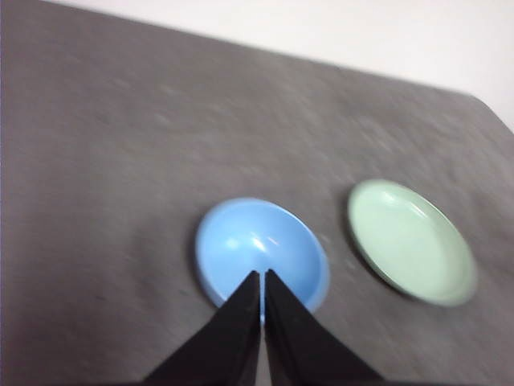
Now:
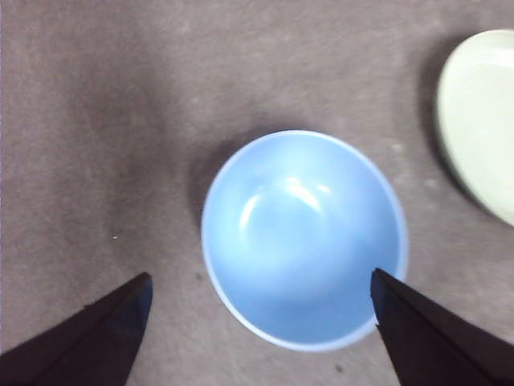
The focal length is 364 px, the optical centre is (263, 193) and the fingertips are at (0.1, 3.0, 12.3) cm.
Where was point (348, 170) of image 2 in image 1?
[292, 230]
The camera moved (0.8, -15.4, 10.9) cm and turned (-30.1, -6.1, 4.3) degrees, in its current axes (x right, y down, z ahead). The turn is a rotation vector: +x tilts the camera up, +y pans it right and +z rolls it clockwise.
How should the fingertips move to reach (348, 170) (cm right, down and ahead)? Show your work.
Match in image 1: (292, 230)
Lens distortion: small
Without the rotation = (292, 230) rotated by (30.1, 6.1, -4.3) degrees = (332, 23)
Disparity in y = 23 - 170 = -147 px
Pixels from centre = 23 - 193 = -170 px
Depth = (focal length * move down - pixels from centre * move ahead) / disparity = (364 * (-15.4) - (-170) * 10.9) / (-147) = (-5605.6 - (-1853)) / (-147) = -3752.6 / (-147) = 25.5 cm
Right of the camera = (x - centre x) * depth / focal length = (348 - 263) * 25.5 / 364 = 6.0 cm
Down from the camera = (y - centre y) * depth / focal length = (170 - 193) * 25.5 / 364 = -1.6 cm
From the fingertips = (right, down, depth) - fingertips = (6.0, -1.6, 25.5) - (0.1, 3.0, 12.3) = (5.9, -4.6, 13.2) cm
Between the fingers? no
